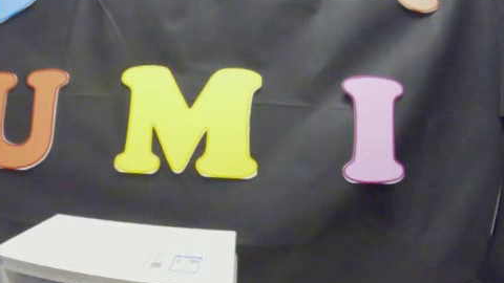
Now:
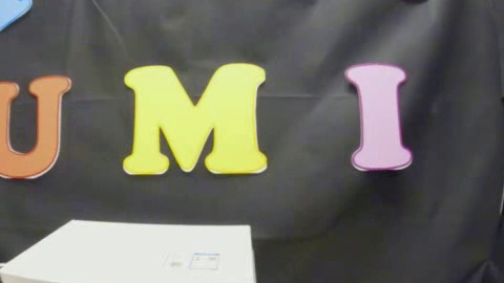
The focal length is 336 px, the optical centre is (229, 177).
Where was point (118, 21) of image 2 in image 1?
[120, 19]
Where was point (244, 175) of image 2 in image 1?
[233, 180]
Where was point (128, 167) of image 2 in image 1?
[119, 164]
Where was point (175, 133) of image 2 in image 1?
[168, 134]
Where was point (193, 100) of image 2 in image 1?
[188, 102]
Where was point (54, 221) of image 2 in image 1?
[40, 214]
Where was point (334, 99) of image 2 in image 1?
[329, 109]
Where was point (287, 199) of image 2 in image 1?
[275, 207]
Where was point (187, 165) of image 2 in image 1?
[177, 166]
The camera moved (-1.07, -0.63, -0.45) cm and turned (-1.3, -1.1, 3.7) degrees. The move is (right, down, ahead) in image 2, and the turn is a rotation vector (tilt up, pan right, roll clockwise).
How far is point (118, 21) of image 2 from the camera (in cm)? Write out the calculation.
In image 1: (120, 19)
Lens distortion: too large to triangulate
Depth by eye ≈ 76.5 cm
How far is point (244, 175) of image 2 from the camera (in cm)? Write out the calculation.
In image 1: (233, 180)
Lens distortion: small
With the camera's turn undone = (233, 180) rotated by (1.3, 1.1, -3.7) degrees = (239, 172)
Shift in x = 239 - 244 = -5 px, too small to triangulate
Depth by eye ≈ 83.9 cm
